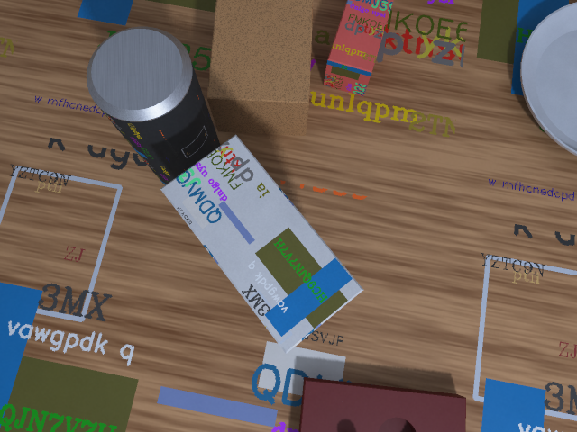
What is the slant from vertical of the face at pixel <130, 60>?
Roughly 90°
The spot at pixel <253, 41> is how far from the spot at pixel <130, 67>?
Roughly 116 millimetres
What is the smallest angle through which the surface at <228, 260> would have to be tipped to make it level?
Roughly 0°
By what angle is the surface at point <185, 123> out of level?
Roughly 90°
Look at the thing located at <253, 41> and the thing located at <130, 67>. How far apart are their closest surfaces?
Roughly 6 millimetres
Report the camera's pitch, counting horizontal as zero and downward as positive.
Roughly 77°
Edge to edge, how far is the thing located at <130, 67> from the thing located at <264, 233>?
Roughly 30 millimetres
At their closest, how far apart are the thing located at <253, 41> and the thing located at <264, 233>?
Roughly 56 millimetres
